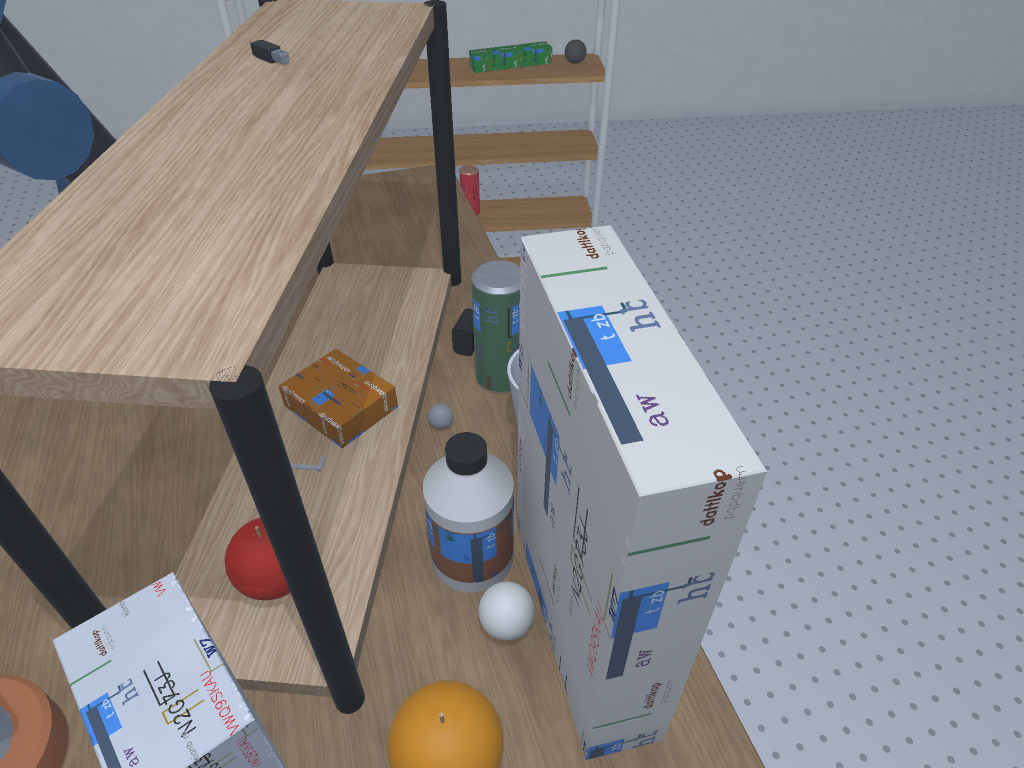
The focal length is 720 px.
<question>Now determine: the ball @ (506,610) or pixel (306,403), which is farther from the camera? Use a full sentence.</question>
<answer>Of the ball @ (506,610) and pixel (306,403), the camera is farther from pixel (306,403).</answer>
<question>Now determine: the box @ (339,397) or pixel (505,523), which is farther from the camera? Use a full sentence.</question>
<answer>Of the box @ (339,397) and pixel (505,523), the camera is farther from the box @ (339,397).</answer>
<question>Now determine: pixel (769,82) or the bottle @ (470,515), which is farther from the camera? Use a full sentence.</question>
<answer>Of pixel (769,82) and the bottle @ (470,515), the camera is farther from pixel (769,82).</answer>
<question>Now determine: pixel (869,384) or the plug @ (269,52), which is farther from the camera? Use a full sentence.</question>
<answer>Of pixel (869,384) and the plug @ (269,52), the camera is farther from pixel (869,384).</answer>
